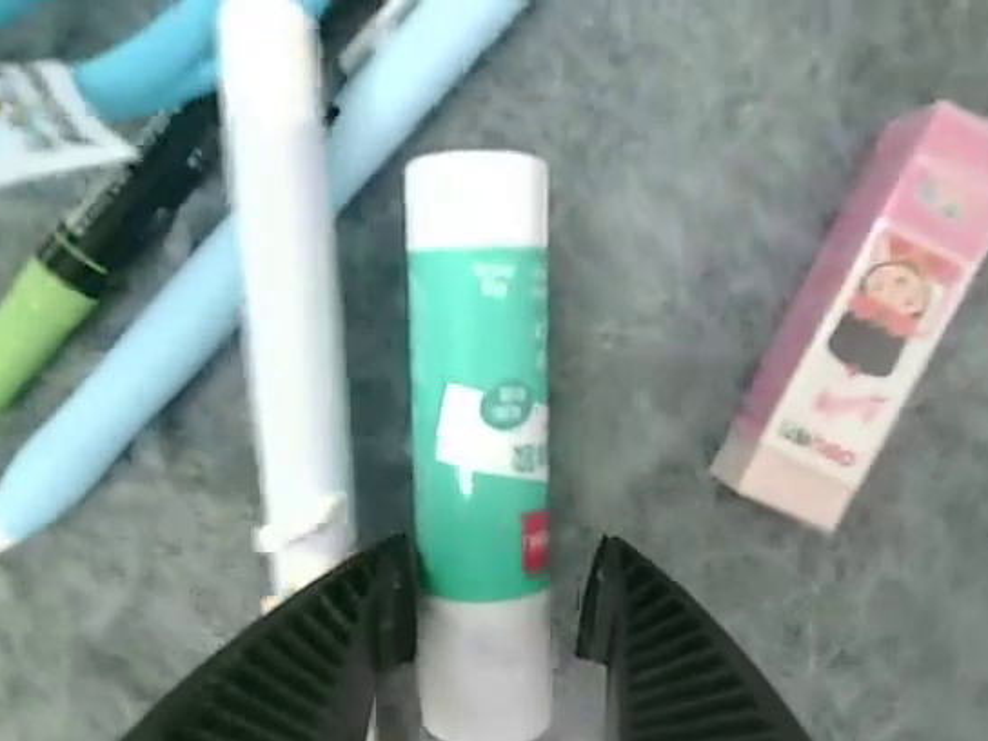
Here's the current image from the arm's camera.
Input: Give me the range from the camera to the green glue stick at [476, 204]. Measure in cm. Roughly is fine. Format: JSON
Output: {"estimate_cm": 11}
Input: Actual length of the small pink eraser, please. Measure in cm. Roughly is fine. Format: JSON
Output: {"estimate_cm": 6}
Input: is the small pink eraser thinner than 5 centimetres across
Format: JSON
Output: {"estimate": true}
